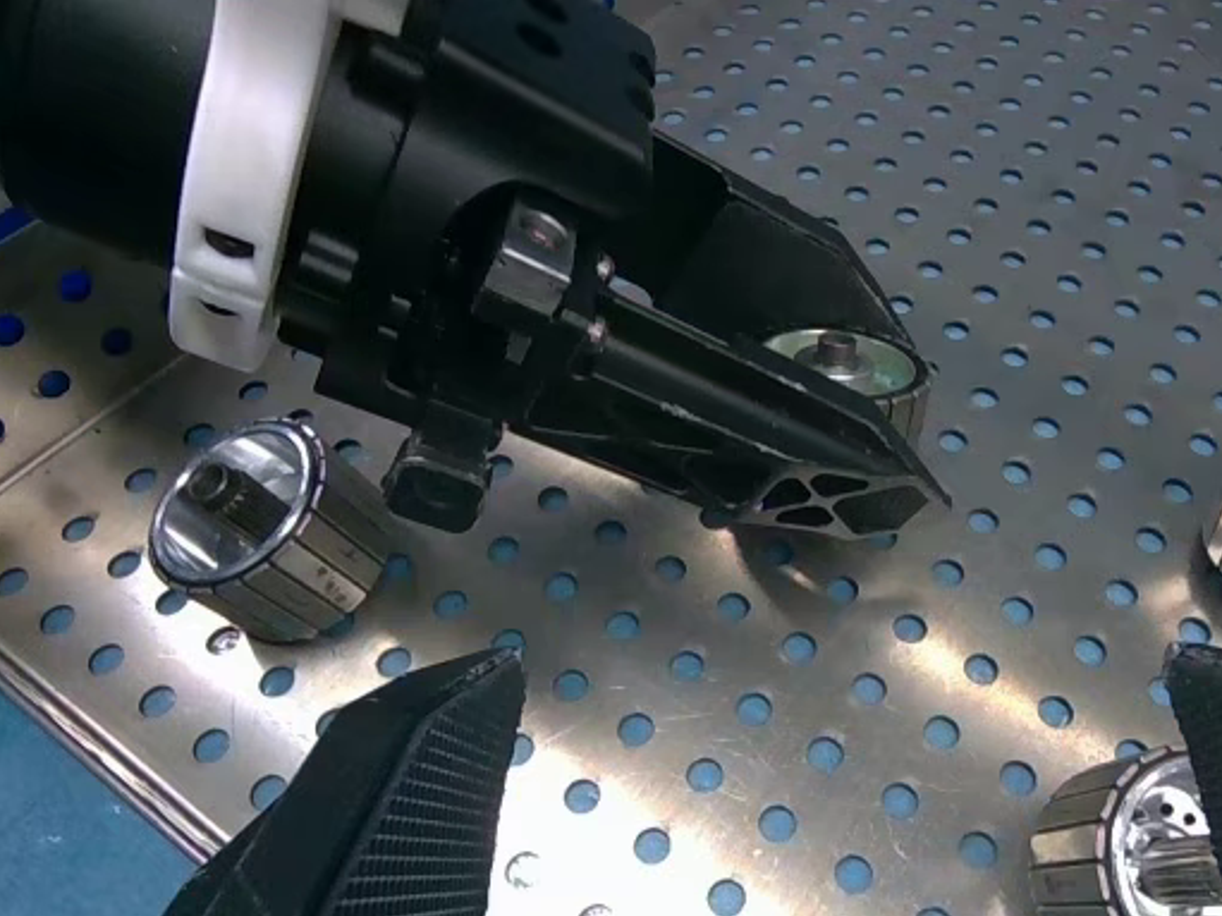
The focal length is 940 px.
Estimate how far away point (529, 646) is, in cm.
19.1
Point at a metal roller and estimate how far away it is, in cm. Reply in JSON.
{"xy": [269, 534], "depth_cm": 17.3}
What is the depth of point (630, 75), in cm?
13.5
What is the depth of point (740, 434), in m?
0.148
